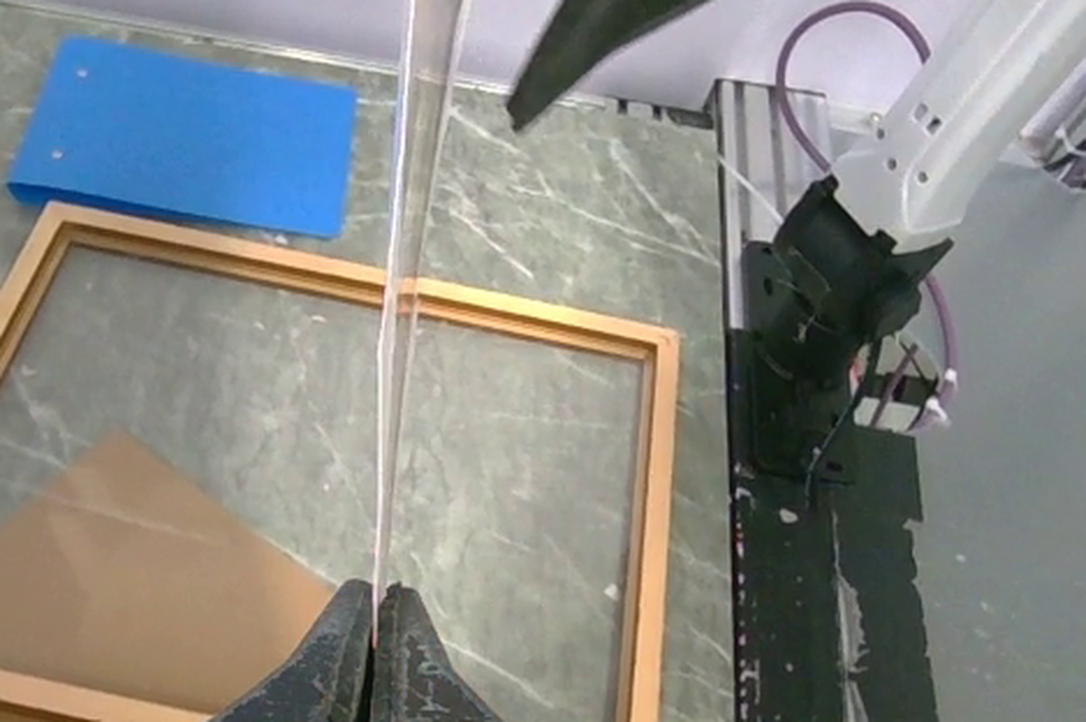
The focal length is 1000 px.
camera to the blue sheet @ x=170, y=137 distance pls 28.5 inches.
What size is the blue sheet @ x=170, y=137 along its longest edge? 8.9 inches.
